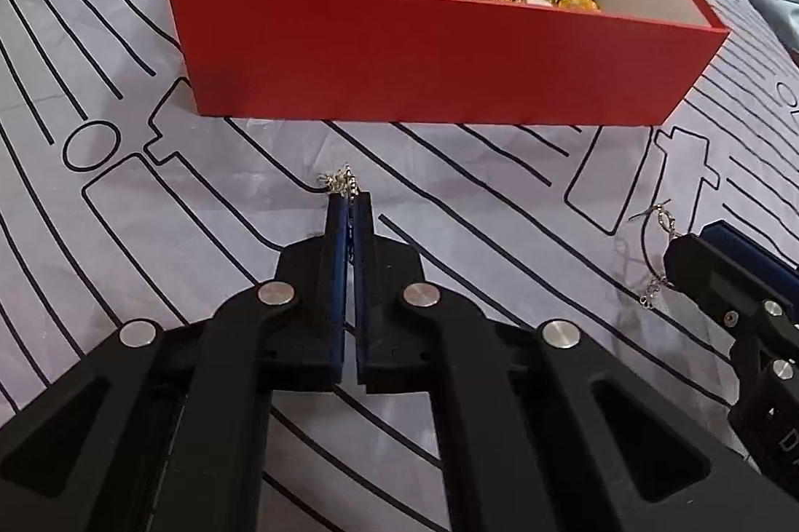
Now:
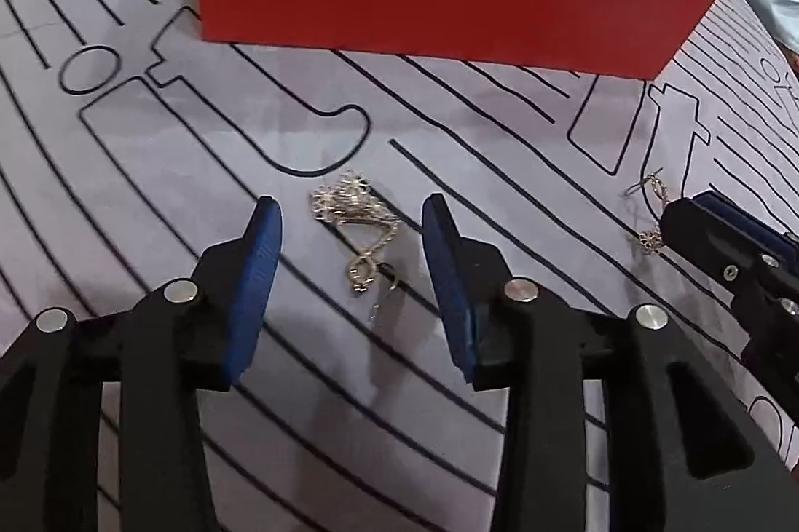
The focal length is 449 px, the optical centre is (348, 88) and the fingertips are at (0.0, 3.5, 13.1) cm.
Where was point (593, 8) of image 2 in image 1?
[595, 63]
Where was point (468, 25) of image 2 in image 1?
[464, 90]
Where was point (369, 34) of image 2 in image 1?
[362, 104]
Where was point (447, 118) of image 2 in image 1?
[438, 188]
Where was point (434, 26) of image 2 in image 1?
[428, 93]
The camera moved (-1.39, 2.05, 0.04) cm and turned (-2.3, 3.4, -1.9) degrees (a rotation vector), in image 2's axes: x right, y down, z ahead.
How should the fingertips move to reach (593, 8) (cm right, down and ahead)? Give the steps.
Same point in image 1: (595, 63)
Lens distortion: too large to triangulate
Depth by eye ≈ 16.0 cm
Right of the camera ≈ 9.9 cm
Down from the camera ≈ -3.2 cm
From the fingertips = (right, down, depth) - fingertips = (9.9, -3.2, 16.0) - (0.0, 3.5, 13.1) = (9.9, -6.7, 2.9) cm
If I closed now, would that point be between the fingertips? no
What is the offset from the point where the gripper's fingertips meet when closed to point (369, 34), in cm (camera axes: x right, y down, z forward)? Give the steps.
Same point in image 1: (362, 104)
Lens distortion: small
With the camera's turn undone = (362, 104) rotated by (2.3, -3.4, 1.9) degrees = (335, 86)
Disparity in y = 86 - 34 = 52 px
Pixels from centre = 86 - 88 = -2 px
Depth = (focal length · move down - pixels from centre · move ahead) / disparity = (449 · 2.05 - (-2) · 0.04) / 52 = (920.45 - (-0.08)) / 52 = 920.53 / 52 = 17.7 cm
Right of the camera = (x - centre x) · depth / focal length = (369 - 348) · 17.7 / 449 = 0.8 cm
Down from the camera = (y - centre y) · depth / focal length = (34 - 88) · 17.7 / 449 = -2.1 cm
From the fingertips = (right, down, depth) - fingertips = (0.8, -2.1, 17.7) - (0.0, 3.5, 13.1) = (0.8, -5.6, 4.6) cm
If I closed now, would that point be between the fingertips? no
